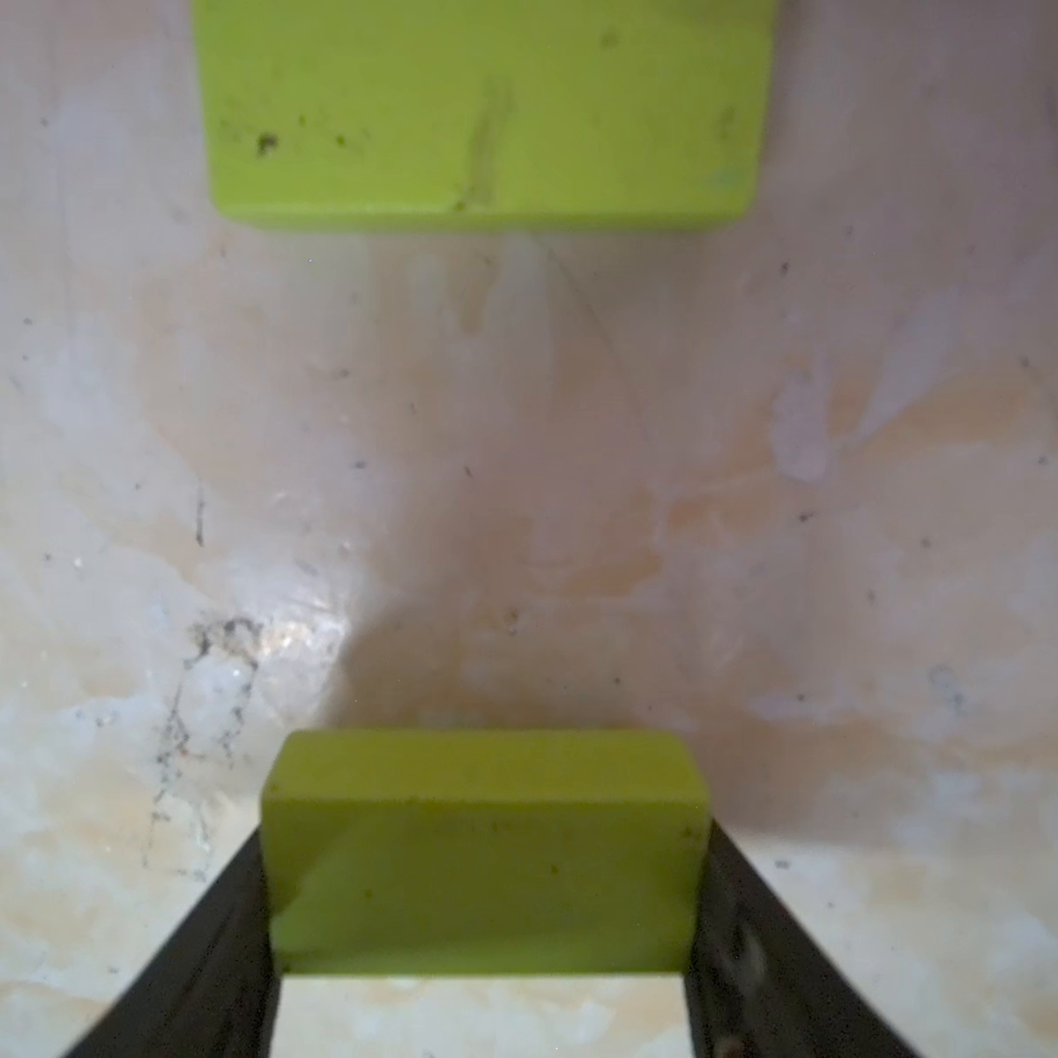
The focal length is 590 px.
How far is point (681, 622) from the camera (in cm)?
9.3
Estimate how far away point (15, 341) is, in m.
0.09
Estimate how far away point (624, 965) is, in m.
0.09
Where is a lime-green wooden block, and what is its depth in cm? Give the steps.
Location: (457, 850)
Opposite edges: (263, 853), (704, 853)
Size in the image = 704 - 263 = 441 px
Physical size ≈ 6.0 cm
Depth = focal length · physical size / size in the image = 590 · 6.0 / 441 = 8.0 cm
